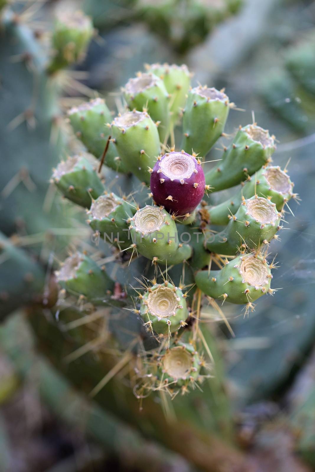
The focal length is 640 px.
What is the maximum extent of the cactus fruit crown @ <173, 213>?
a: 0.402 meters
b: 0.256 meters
b
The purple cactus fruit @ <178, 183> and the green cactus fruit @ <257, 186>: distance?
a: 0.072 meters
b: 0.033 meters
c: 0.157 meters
a
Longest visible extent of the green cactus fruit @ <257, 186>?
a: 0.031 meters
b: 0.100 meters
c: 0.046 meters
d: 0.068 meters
d
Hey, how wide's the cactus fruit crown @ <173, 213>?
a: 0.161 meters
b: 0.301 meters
a
